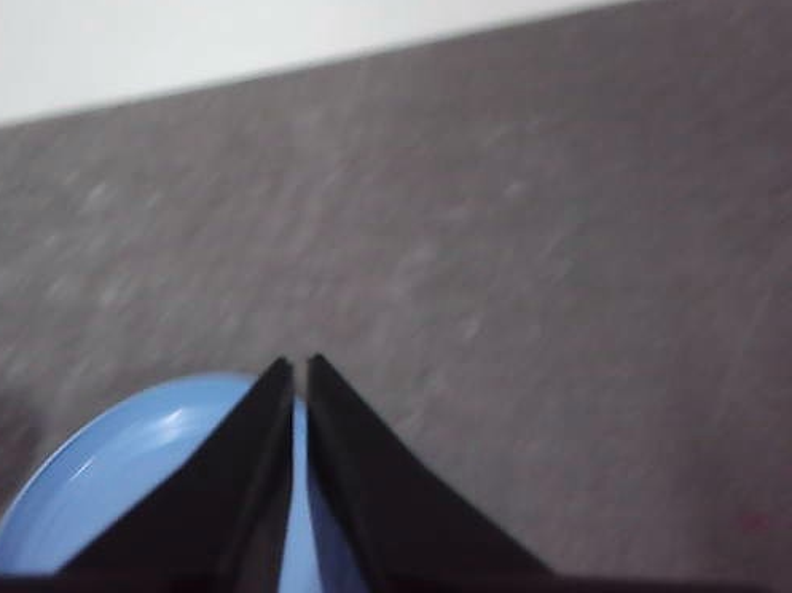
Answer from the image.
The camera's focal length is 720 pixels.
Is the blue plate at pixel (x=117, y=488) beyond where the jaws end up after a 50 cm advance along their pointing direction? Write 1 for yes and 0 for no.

0

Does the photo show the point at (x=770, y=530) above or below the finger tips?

Below.

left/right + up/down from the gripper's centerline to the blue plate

10.3 cm to the left; 22.7 cm down.

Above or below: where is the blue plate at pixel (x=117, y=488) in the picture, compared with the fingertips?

Below.

